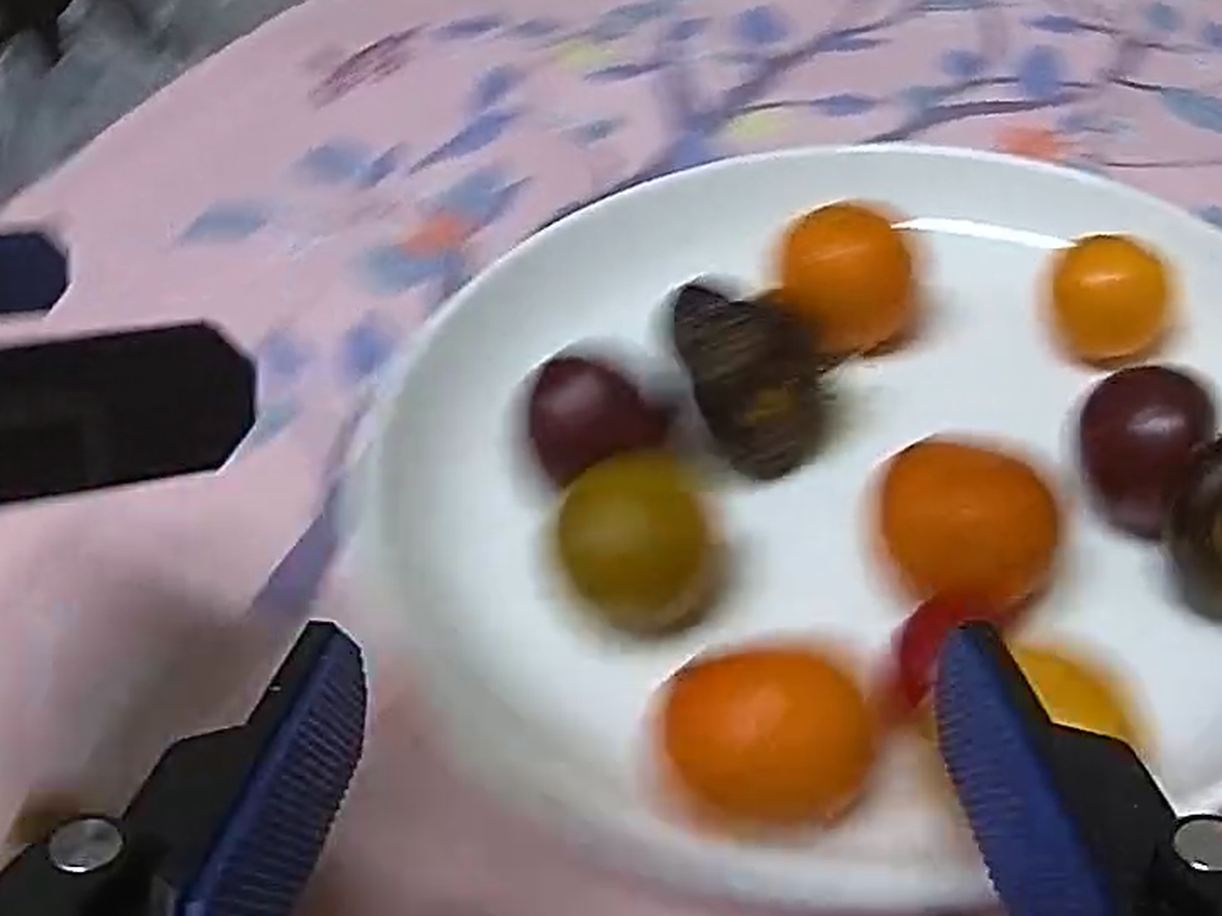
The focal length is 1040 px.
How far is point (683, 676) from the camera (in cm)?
18.2
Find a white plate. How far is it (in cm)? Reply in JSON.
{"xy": [540, 697], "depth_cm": 21.7}
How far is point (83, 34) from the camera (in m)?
1.073
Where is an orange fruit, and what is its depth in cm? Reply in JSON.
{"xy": [971, 521], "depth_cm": 20.1}
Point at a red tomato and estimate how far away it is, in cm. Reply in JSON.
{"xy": [905, 681], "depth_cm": 19.0}
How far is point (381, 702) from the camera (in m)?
0.227
